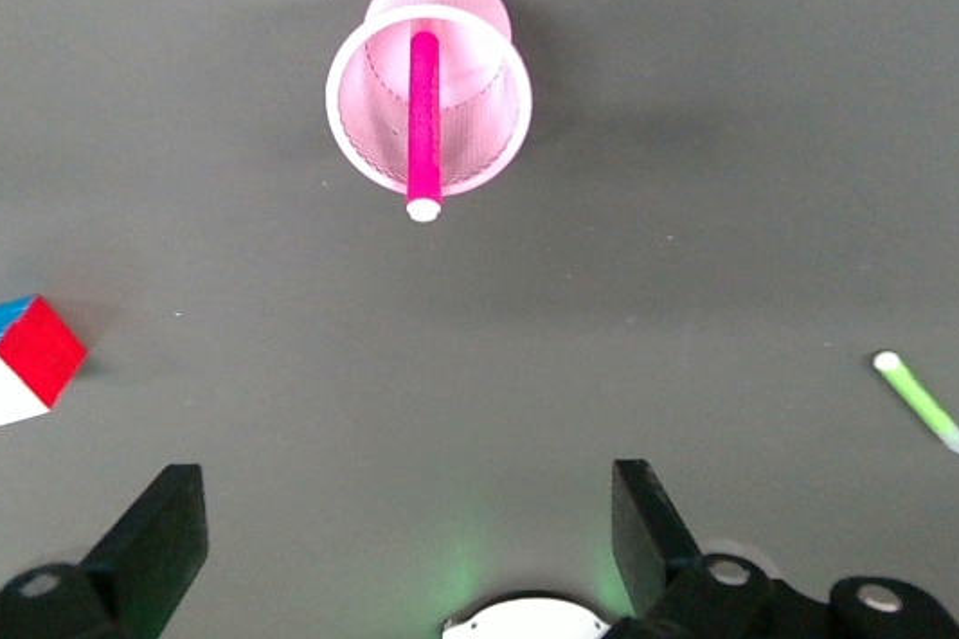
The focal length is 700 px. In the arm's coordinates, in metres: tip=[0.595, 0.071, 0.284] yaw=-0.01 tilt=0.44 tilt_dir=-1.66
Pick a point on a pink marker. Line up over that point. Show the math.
Pink marker: at (423, 162)
Spot straight below the gripper: (448, 140)
Offset right in the image ≈ -0.008 m
Offset up in the image ≈ 0.011 m, after correcting for the viewing angle (in raw pixels, the point is below the landing spot)
Image right, in the arm's axes = (cos(yaw), sin(yaw)) = (cos(-0.01), sin(-0.01)) = (1.000, -0.010)
Image up, in the arm's axes = (-sin(yaw), cos(yaw)) = (0.010, 1.000)
Move = offset right × image right + offset up × image up = -0.008 × (1.000, -0.010) + 0.011 × (0.010, 1.000) = (-0.008, 0.011) m
New position = tip + move = (0.595, 0.071) + (-0.008, 0.011) = (0.587, 0.082) m
Length of the move = √((-0.008)² + 0.011²) = 0.014 m
Already lined up (within 0.02 m)? 0.014 < 0.02, so yes
